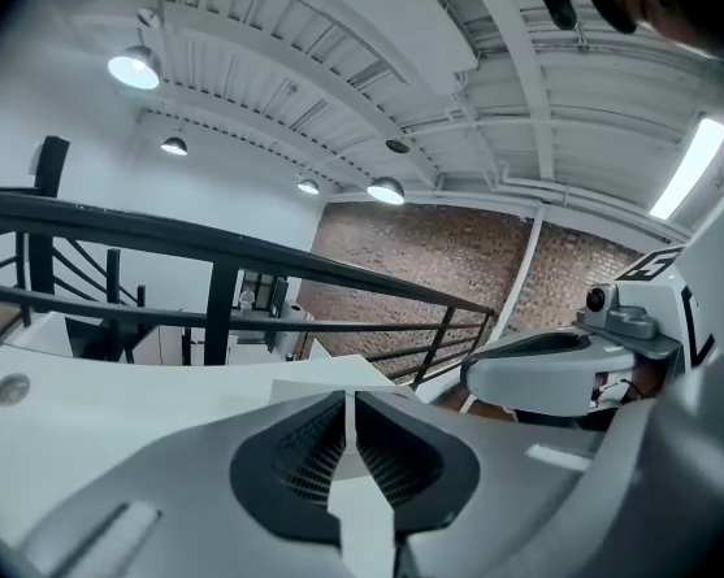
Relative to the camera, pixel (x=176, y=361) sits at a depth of 12 ft.
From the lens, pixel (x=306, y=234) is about 21 ft away.
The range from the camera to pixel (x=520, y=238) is 8 ft.
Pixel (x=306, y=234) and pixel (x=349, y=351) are 13 ft apart.
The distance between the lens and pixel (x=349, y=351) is 15 ft.
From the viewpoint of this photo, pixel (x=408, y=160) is 9 ft away.
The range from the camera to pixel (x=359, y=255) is 16 ft.
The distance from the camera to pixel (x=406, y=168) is 12 ft.
